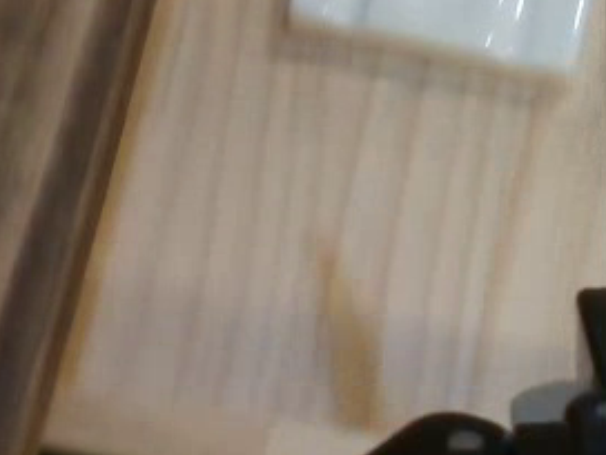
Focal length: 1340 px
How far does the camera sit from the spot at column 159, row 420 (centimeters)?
39.4
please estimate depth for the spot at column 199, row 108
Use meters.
0.485
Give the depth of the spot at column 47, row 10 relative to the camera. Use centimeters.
37.4
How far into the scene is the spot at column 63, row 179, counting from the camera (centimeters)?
36.1
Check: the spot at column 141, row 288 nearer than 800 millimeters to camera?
Yes.
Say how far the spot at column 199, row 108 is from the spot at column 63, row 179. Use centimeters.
13.0
